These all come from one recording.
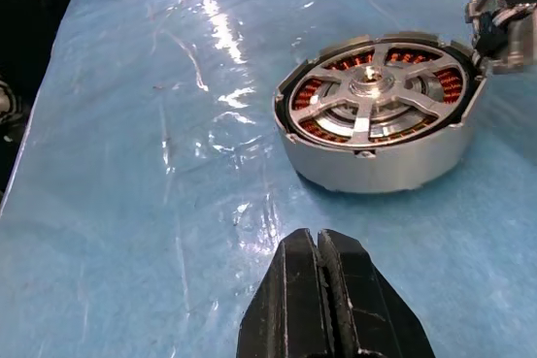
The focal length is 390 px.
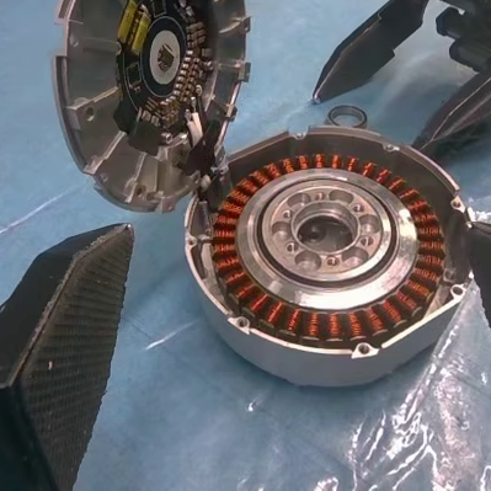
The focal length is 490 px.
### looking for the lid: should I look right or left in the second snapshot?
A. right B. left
B.

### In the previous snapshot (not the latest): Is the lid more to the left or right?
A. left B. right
B.

